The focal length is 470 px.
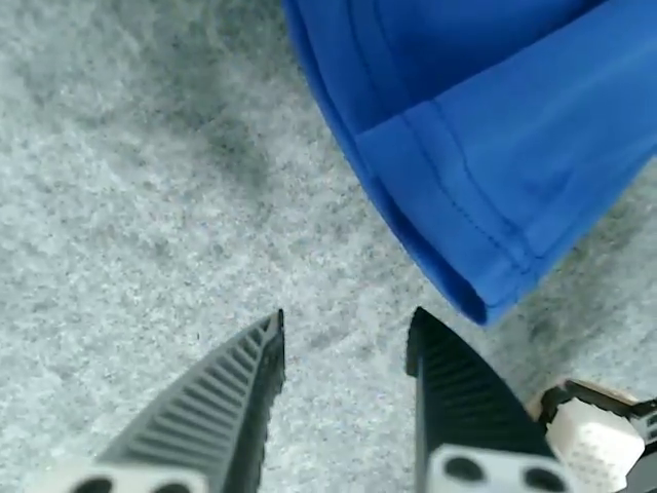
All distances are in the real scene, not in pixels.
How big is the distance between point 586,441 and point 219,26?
0.234m

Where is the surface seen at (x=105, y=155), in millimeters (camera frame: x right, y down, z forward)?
(-53, -22, 118)

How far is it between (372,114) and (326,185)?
0.082ft

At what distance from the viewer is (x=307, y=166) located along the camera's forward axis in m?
0.132

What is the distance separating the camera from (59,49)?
10.1cm

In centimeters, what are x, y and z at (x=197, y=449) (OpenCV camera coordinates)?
(-2.0, 3.5, 8.0)

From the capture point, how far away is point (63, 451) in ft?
0.586

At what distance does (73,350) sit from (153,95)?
0.092 m

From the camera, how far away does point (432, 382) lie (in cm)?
9.7

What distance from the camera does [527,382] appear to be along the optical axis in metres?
0.221

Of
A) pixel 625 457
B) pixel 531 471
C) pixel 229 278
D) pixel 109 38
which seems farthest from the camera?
pixel 625 457

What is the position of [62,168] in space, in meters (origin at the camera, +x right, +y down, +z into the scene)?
(-0.064, -0.019, 0.117)

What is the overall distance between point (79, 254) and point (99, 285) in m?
0.012

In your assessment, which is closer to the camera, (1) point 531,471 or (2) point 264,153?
(1) point 531,471

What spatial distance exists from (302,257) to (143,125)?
6.1cm

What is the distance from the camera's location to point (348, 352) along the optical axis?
0.600ft

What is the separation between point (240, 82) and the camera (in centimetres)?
11.4

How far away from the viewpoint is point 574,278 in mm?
188

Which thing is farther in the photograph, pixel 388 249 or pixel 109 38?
pixel 388 249

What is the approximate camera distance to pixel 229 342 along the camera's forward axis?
11.1 cm

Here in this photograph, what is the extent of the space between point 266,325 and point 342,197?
0.150ft

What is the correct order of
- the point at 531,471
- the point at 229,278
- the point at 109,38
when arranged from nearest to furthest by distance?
1. the point at 531,471
2. the point at 109,38
3. the point at 229,278
